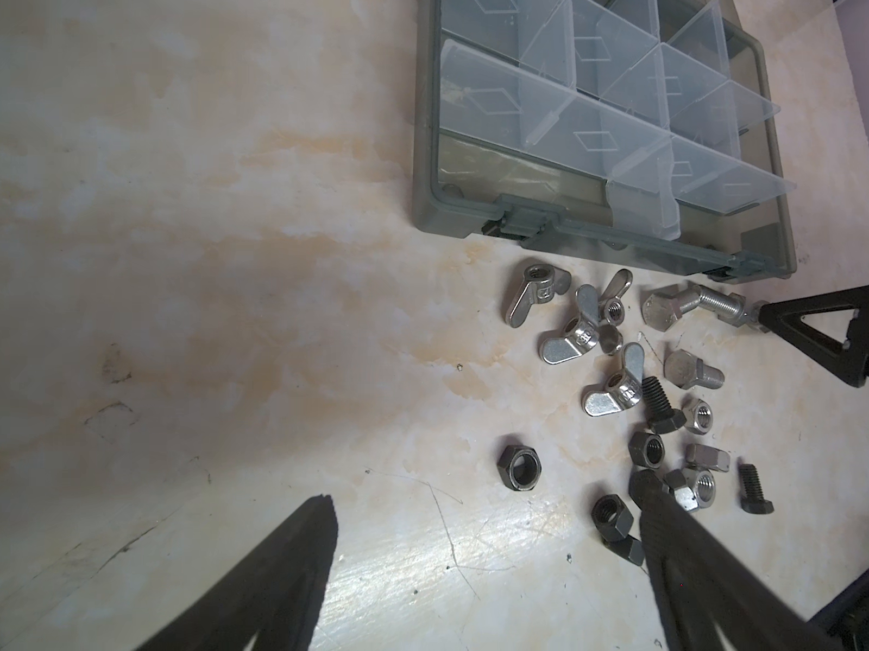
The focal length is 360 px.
| fingertip approach offset of the black hex nut at (x=644, y=446) | 11.0 centimetres |
| fingertip plane to the silver nut at (x=698, y=478) | 11.4 centimetres |
| gripper advance to level with the black screw at (x=756, y=505) | 12.1 centimetres |
| sideways alignment to the black hex nut at (x=644, y=446) | 10.5 centimetres to the right |
| required lateral move for the silver nut at (x=698, y=478) | right |
